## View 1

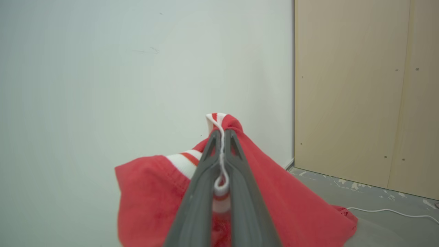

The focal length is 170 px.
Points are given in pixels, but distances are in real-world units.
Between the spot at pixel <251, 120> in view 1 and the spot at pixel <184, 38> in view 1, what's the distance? Roughly 498 mm
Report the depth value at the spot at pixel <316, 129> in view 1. Roughly 1130 mm
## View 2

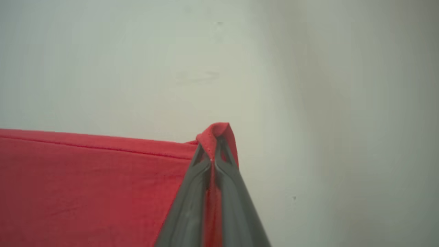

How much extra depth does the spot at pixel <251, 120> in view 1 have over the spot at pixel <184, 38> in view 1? Roughly 312 mm
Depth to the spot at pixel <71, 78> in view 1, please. Roughly 367 mm
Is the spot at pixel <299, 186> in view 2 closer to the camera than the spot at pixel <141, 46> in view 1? Yes
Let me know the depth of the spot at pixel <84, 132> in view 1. Roughly 390 mm
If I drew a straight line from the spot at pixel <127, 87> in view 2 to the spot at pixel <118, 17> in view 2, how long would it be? Roughly 164 mm
